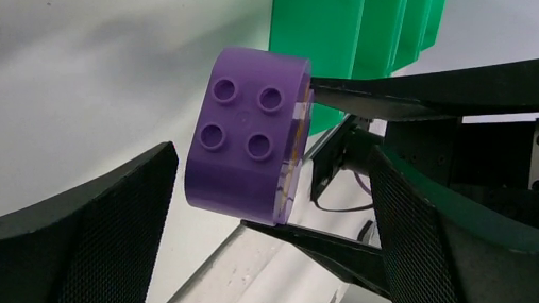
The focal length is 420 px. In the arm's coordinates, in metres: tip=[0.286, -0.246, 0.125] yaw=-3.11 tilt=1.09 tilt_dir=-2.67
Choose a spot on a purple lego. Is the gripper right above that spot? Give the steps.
Purple lego: at (247, 151)
Spot straight below the gripper: (69, 78)
Gap right in the picture ≈ -0.017 m (measured in the arm's xy plane; from this camera angle, the point appears right of the landing spot)
Gap up in the picture ≈ 0.011 m (measured in the arm's xy plane; from this camera angle, the point appears below the landing spot)
Picture right, in the arm's axes = (cos(yaw), sin(yaw)) = (cos(-3.11), sin(-3.11)) = (-1.000, -0.032)
Picture up, in the arm's axes = (-sin(yaw), cos(yaw)) = (0.032, -1.000)
Move = gap right * picture right + gap up * picture up = -0.017 * (-1.000, -0.032) + 0.011 * (0.032, -1.000) = (0.017, -0.010) m
Target = tip + move = (0.286, -0.246) + (0.017, -0.010) = (0.303, -0.256) m
Distance to move = sqrt(0.017^2 + (-0.010)^2) = 0.01972 m
Lined up (within 0.02 m)? 0.01972 < 0.02, so yes
